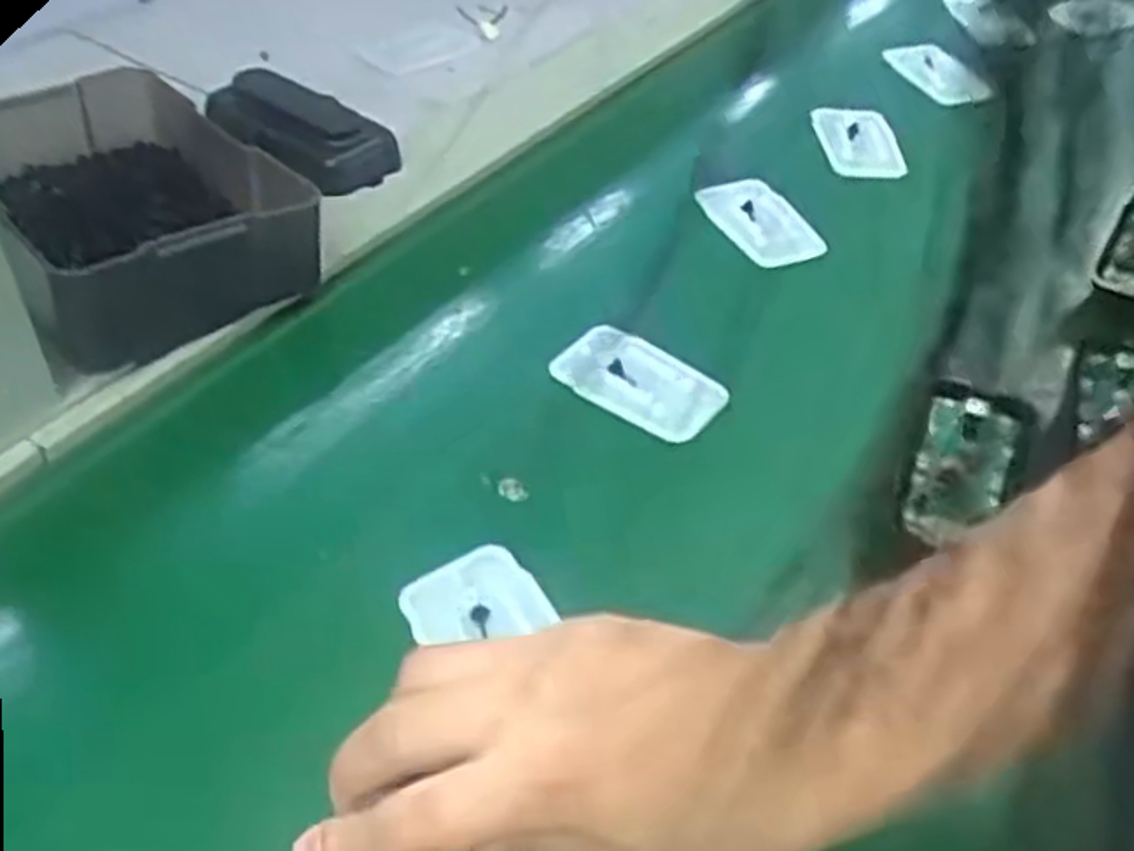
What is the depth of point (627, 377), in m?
0.443
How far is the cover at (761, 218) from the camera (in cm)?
53.8
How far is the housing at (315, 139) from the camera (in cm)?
53.8
